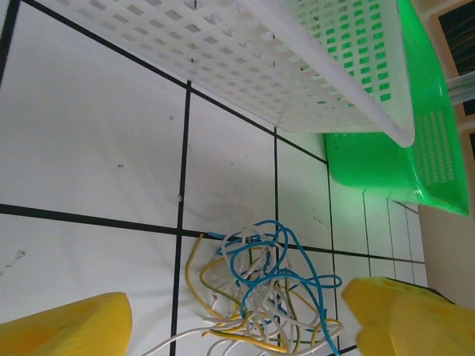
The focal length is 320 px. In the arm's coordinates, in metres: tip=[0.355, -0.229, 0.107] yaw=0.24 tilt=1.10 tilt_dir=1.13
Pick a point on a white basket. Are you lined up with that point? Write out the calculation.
White basket: at (245, 50)
Going straight down, the gripper lands at: (102, 302)
Gap right in the picture ≈ 0.015 m
Gap up in the picture ≈ 0.118 m
Picture right, in the arm's axes = (cos(yaw), sin(yaw)) = (cos(0.24), sin(0.24)) = (0.971, 0.238)
Picture up, in the arm's axes = (-sin(yaw), cos(yaw)) = (-0.238, 0.971)
Move = gap right × picture right + gap up × picture up = 0.015 × (0.971, 0.238) + 0.118 × (-0.238, 0.971) = (-0.014, 0.118) m
Target = tip + move = (0.355, -0.229) + (-0.014, 0.118) = (0.341, -0.111) m
Distance to move = √((-0.014)² + 0.118²) = 0.119 m
Lined up (within 0.02 m)? 0.119 ≥ 0.02, so no
